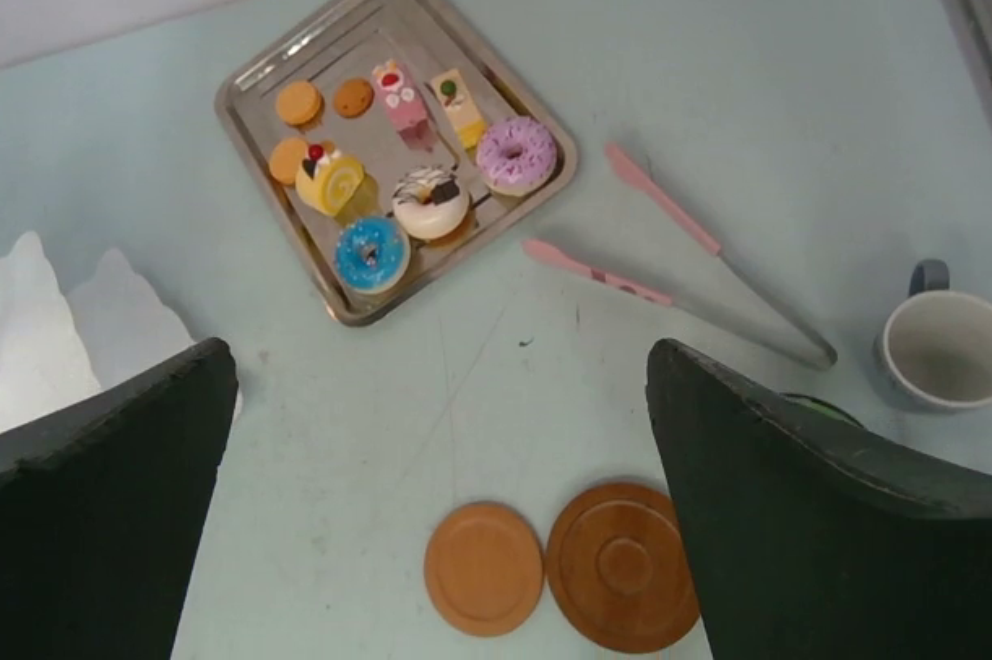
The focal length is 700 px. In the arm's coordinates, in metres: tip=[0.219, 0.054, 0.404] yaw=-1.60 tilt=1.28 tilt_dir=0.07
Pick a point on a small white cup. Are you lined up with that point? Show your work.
Small white cup: at (948, 344)
Where the gripper would land if lowered straight down: (613, 489)
Gap right in the picture ≈ 0.210 m
Gap up in the picture ≈ 0.074 m
Picture right, in the arm's axes = (cos(yaw), sin(yaw)) = (cos(-1.60), sin(-1.60)) = (-0.029, -1.000)
Picture up, in the arm's axes = (-sin(yaw), cos(yaw)) = (1.000, -0.029)
Move = gap right × picture right + gap up × picture up = 0.210 × (-0.029, -1.000) + 0.074 × (1.000, -0.029) = (0.068, -0.212) m
Target = tip + move = (0.219, 0.054) + (0.068, -0.212) = (0.287, -0.158) m
Length of the move = √(0.068² + (-0.212)²) = 0.223 m
Lined up (within 0.02 m)? 0.223 ≥ 0.02, so no
